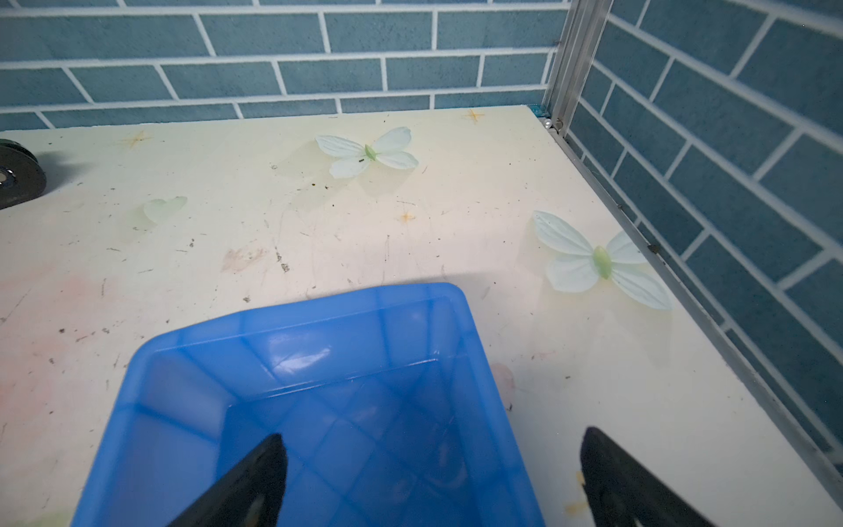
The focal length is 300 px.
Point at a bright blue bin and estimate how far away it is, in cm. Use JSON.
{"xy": [361, 372], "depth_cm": 16.6}
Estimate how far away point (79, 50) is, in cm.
31.0
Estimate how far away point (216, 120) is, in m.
0.347
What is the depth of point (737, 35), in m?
0.220
